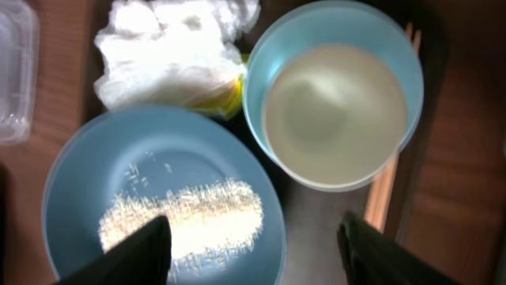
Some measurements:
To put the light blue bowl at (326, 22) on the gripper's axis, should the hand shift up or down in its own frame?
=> Up.
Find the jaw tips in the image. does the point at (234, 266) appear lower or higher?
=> Lower.
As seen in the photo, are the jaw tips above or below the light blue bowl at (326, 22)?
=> Below.
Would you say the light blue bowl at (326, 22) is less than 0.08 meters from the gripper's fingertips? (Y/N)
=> N.
